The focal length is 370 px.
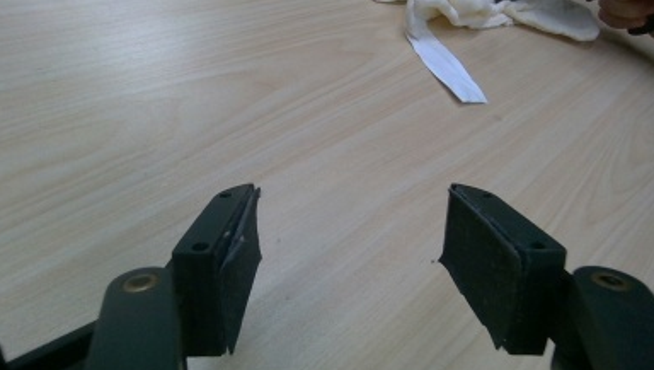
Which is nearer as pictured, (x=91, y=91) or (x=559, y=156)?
(x=91, y=91)

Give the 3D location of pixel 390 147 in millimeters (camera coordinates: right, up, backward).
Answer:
(36, 21, -209)

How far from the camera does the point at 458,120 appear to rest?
0.780ft

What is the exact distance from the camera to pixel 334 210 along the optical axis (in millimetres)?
175

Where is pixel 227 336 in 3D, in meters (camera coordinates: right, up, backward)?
(-0.020, -0.030, -0.073)

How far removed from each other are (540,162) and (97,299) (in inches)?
9.67

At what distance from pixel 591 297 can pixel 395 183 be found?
13.4 centimetres

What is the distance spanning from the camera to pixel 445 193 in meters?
0.199

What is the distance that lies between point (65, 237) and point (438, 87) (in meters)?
0.227

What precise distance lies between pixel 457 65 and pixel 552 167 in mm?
98

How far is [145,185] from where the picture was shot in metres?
0.159

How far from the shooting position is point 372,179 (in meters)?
0.192

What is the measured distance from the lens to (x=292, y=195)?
17.4cm

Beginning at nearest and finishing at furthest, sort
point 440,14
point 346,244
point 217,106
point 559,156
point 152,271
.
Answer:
point 152,271, point 346,244, point 217,106, point 559,156, point 440,14

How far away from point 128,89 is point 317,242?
0.410 feet

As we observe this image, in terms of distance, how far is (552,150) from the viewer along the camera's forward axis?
24.3 centimetres

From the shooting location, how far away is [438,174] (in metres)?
0.206

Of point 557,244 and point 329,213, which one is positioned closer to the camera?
point 557,244

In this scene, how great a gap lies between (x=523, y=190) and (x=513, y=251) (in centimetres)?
16.3

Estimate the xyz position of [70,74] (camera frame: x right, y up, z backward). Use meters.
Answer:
(-0.130, 0.056, -0.183)

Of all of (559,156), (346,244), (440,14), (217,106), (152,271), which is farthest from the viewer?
(440,14)

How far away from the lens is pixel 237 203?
0.289ft

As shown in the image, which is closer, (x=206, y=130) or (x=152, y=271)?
(x=152, y=271)
